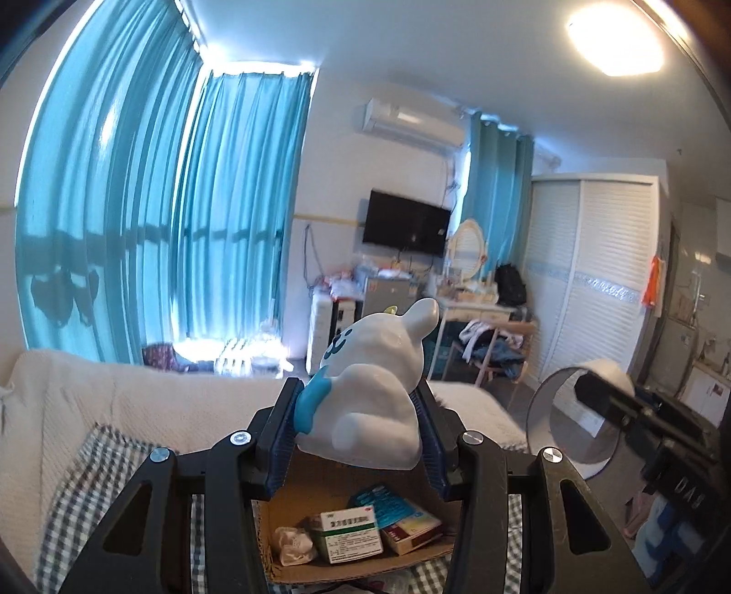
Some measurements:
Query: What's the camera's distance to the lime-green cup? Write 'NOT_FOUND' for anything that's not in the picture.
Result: NOT_FOUND
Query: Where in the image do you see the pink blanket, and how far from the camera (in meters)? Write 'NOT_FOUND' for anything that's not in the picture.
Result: NOT_FOUND
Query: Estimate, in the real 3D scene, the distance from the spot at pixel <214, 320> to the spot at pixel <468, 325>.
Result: 1.98 m.
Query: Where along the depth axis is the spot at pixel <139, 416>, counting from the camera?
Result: 0.40 m.
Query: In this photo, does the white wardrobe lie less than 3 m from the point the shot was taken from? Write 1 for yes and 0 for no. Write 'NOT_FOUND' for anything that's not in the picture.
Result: 1
